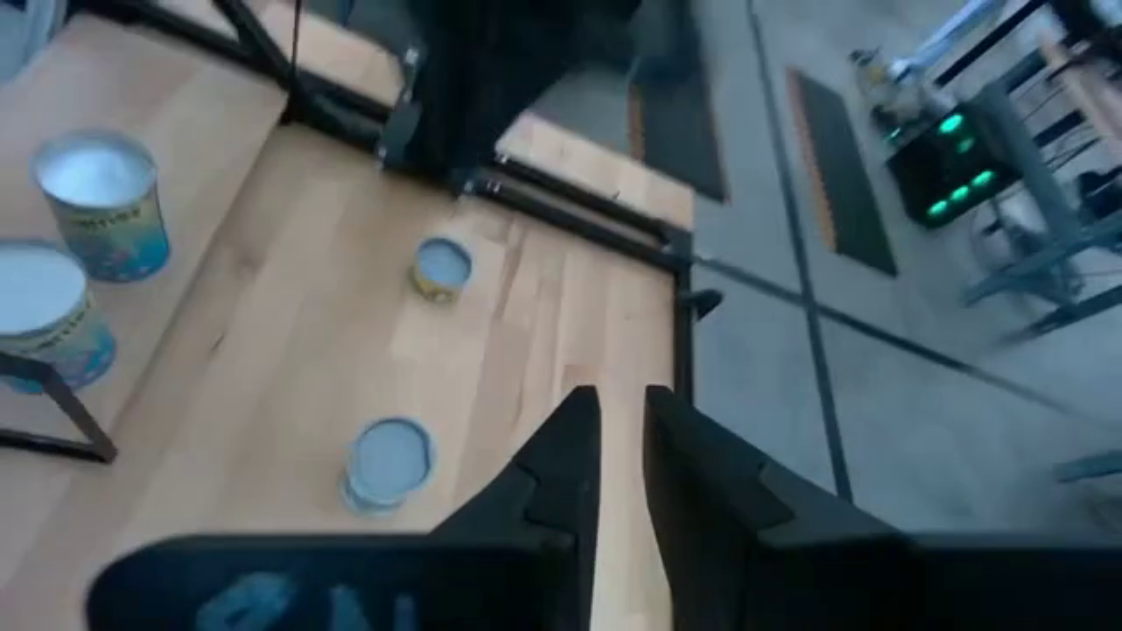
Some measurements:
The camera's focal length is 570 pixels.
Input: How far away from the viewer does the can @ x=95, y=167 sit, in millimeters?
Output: I'd estimate 395 mm.
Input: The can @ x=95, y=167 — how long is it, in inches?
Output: Estimated 4.5 in.
